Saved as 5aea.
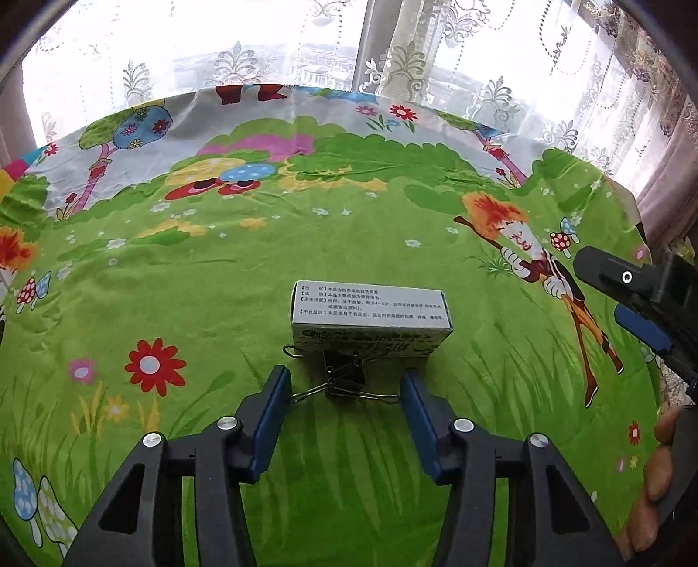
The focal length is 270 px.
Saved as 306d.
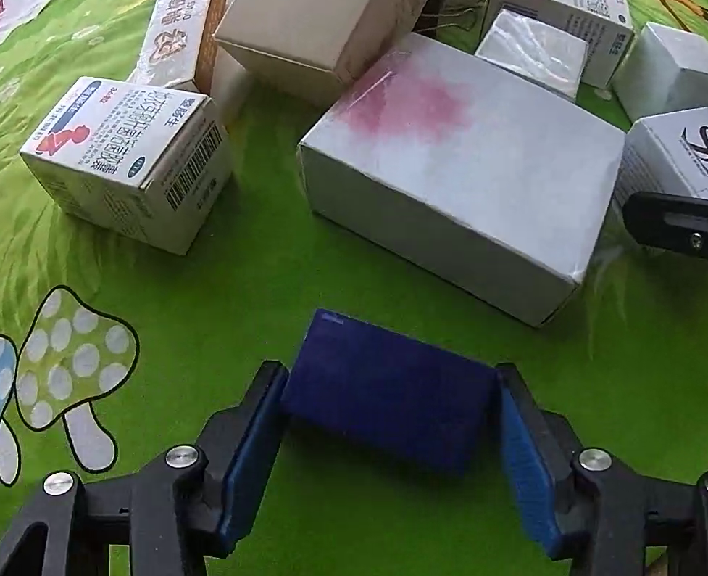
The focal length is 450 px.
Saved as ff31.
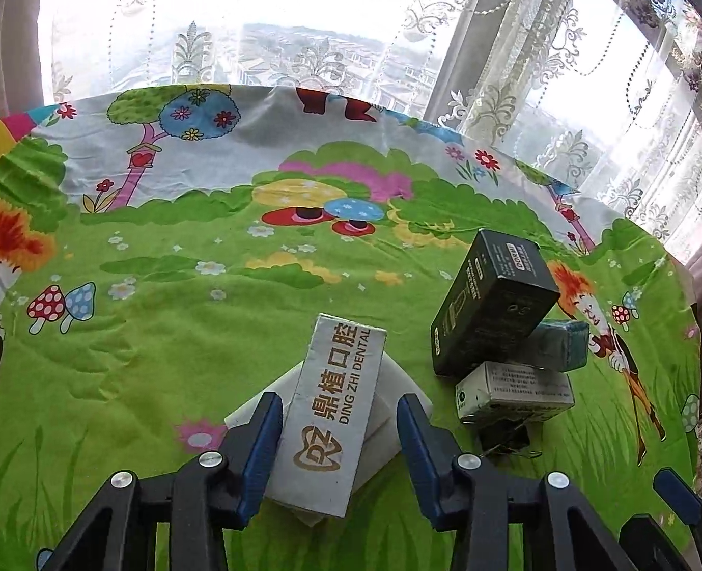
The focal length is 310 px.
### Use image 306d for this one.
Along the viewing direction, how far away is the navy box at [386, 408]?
~0.103 metres

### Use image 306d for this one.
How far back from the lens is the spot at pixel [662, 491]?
~0.066 metres

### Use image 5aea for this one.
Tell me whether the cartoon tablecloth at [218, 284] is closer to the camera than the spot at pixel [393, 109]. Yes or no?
Yes

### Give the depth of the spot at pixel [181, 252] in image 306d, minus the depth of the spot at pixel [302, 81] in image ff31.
-0.213 metres

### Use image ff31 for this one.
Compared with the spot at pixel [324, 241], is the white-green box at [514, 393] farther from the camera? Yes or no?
No

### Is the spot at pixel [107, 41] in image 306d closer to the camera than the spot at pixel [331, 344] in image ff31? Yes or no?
No

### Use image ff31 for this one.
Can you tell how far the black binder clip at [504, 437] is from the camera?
~0.139 metres

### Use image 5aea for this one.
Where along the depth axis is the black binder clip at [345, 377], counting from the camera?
~0.118 metres

